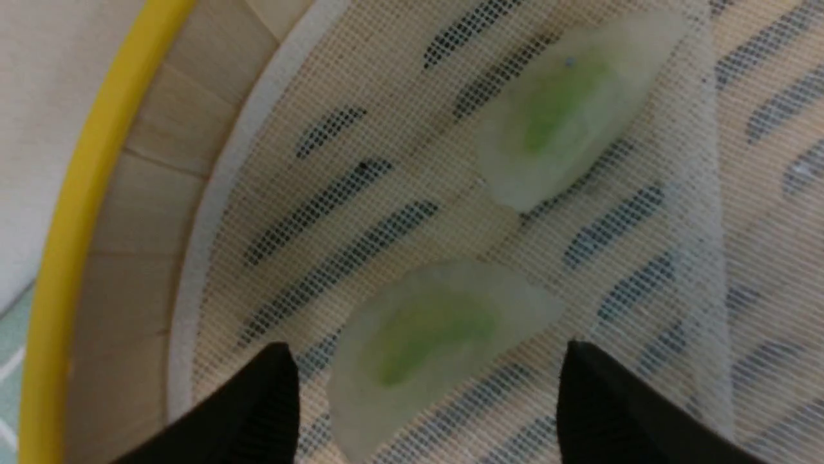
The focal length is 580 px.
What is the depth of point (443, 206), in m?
0.120
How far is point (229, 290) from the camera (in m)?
0.122
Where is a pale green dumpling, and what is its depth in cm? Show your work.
Position in the image: (461, 310)
Edges: (387, 287), (457, 384)
Apparent size = √((457 - 387)² + (384 - 287)²) = 120 px
Actual size ≈ 2.4 cm
Depth = focal length · actual size / apparent size = 580 · 2.4 / 120 = 11.6 cm
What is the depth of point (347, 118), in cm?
12.2
